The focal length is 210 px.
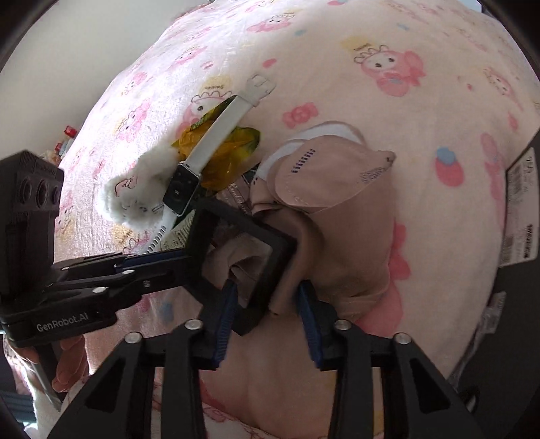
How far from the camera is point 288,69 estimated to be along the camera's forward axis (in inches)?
6.47

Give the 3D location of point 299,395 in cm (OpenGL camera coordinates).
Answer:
(2.1, -10.8, -10.2)

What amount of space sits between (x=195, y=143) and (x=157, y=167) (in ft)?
0.11

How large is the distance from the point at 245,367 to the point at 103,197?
19.1 centimetres

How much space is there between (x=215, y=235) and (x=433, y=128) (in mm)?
183

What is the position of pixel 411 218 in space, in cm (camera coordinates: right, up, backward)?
(8.7, 0.6, -10.4)

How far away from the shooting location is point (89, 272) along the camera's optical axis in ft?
0.35

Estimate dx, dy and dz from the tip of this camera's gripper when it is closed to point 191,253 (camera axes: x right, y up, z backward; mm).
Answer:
(-52, 20, -3)

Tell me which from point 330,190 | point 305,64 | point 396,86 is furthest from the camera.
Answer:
point 305,64

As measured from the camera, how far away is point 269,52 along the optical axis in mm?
182

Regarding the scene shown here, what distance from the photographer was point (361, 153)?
101mm

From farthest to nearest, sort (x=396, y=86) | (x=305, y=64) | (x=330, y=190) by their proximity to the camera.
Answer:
(x=305, y=64)
(x=396, y=86)
(x=330, y=190)

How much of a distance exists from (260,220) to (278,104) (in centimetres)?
11.2

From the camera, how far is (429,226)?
0.10 metres

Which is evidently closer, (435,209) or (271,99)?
(435,209)

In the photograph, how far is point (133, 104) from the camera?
10.10 inches

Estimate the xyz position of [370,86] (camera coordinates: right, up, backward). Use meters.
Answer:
(0.088, 0.123, -0.132)

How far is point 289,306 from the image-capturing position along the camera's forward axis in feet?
0.35

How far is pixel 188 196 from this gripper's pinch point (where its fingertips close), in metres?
0.09

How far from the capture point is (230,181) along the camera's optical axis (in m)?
0.15

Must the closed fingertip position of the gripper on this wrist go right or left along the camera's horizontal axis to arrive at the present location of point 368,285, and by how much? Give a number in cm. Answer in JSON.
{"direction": "right", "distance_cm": 5.0}

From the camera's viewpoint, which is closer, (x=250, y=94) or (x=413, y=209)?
(x=413, y=209)

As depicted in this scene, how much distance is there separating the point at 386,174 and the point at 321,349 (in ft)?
0.28

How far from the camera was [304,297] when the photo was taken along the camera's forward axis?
9.4cm

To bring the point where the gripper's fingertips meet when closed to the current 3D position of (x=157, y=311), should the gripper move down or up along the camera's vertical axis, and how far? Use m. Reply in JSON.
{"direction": "down", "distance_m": 0.036}

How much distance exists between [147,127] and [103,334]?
0.26 metres

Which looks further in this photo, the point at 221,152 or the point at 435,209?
the point at 221,152
